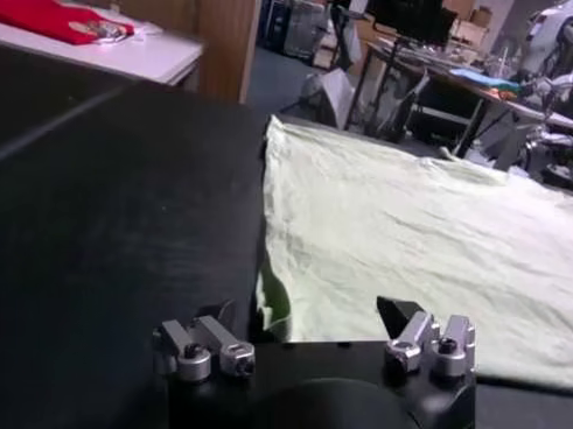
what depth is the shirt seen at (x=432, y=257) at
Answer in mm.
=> 371 mm
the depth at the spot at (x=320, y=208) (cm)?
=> 40.4 cm
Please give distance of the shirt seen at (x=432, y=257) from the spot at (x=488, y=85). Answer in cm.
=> 172.9 cm
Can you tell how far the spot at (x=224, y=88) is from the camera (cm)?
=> 111.7 cm
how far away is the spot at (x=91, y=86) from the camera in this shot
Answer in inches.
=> 21.4 in
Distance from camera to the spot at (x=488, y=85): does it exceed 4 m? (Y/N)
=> N
